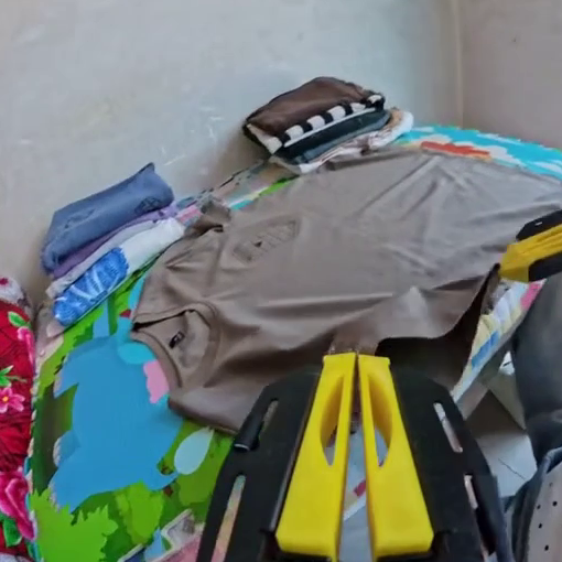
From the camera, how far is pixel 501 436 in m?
0.61

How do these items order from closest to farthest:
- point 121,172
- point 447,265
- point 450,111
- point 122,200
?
point 447,265 → point 122,200 → point 121,172 → point 450,111

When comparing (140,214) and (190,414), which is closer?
(190,414)

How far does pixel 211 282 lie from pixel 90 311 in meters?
0.38

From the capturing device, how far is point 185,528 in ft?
0.81

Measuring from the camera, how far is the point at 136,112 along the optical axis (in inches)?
35.37

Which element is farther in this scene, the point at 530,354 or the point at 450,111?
the point at 450,111

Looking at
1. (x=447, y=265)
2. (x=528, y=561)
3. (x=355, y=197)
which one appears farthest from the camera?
(x=355, y=197)

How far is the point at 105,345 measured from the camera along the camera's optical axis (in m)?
0.55

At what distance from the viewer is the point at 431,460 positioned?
0.06 metres

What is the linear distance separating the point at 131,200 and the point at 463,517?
858mm

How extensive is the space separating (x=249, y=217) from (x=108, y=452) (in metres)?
0.56

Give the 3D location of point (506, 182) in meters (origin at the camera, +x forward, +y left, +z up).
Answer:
(0.526, -0.446, 0.233)

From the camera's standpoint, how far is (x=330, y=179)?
30.99 inches

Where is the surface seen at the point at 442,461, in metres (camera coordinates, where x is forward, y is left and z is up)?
(0.061, -0.039, -0.045)

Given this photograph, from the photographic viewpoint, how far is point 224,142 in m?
1.10

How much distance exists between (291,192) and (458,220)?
0.43m

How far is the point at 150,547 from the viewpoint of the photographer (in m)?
0.23

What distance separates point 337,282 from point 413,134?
0.80 m

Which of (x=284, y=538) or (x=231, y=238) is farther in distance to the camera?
(x=231, y=238)

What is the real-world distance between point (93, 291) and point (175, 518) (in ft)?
1.91

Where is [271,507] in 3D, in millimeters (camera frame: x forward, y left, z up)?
(59, 5, -51)

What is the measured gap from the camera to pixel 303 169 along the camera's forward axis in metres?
0.88
